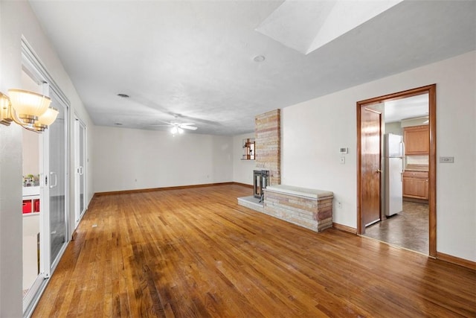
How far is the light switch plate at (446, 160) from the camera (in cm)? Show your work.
Edges: (439, 160), (454, 160)
Physical span ≈ 19.5 cm
Apparent span = 454 − 439 = 15 px
Focal length ≈ 200 px
Depth = focal length × physical span / apparent span = 200 × 19.5 / 15 = 260.0 cm
